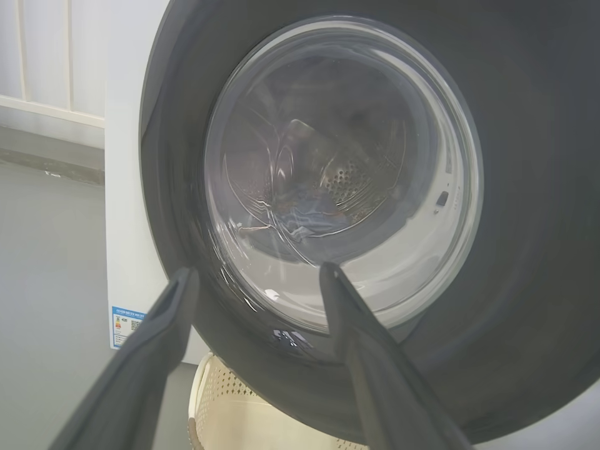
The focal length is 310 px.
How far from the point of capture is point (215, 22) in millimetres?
303

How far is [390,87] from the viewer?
374 millimetres

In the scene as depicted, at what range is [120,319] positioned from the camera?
1.703ft

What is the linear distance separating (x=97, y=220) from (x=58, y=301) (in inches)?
14.13

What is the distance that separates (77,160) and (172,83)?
0.981 m

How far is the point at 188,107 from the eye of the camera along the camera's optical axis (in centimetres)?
34.8

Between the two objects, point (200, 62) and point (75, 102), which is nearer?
point (200, 62)

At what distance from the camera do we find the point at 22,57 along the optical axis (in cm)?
85.0

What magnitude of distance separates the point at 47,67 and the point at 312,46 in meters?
1.033

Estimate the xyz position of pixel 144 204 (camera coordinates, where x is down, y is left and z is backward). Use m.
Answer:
(-0.029, 0.225, -0.418)

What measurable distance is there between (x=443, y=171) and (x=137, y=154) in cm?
42.0

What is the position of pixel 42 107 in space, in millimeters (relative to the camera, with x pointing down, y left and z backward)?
(-410, 894, -935)

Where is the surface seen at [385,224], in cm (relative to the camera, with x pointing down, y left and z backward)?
(-0.1, -13.2, -48.4)

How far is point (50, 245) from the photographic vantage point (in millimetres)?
755

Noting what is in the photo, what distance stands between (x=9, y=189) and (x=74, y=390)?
0.859 m

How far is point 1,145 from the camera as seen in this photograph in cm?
95.2

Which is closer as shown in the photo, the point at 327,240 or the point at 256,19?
the point at 256,19

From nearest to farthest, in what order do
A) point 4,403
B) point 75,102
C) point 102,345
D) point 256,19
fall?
1. point 256,19
2. point 4,403
3. point 102,345
4. point 75,102

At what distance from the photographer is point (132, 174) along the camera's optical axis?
1.301 ft

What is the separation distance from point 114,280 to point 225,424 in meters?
0.315

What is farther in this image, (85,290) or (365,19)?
(85,290)

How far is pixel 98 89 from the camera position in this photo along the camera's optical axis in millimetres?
925

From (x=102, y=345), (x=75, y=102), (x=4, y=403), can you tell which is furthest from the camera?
(x=75, y=102)
